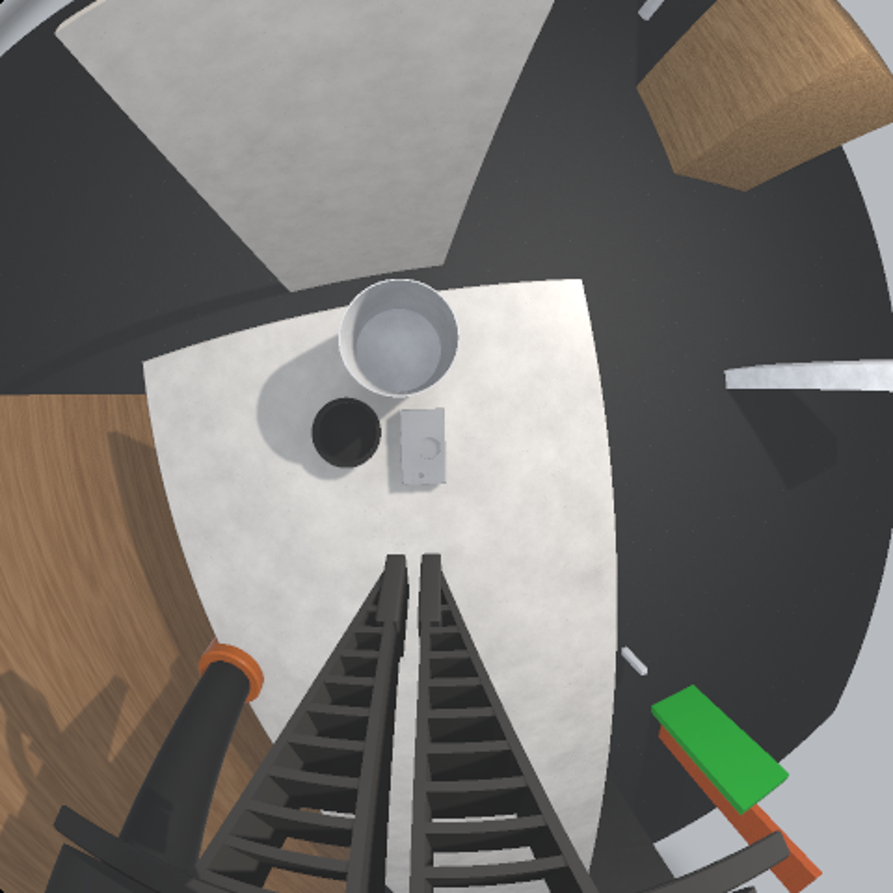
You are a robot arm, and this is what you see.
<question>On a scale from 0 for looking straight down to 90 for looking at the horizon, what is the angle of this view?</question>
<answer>10 deg</answer>
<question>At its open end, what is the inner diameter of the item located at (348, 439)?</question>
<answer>6cm</answer>
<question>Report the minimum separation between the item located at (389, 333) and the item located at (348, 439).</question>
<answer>2cm</answer>
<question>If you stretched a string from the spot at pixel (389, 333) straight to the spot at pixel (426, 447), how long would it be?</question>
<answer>12cm</answer>
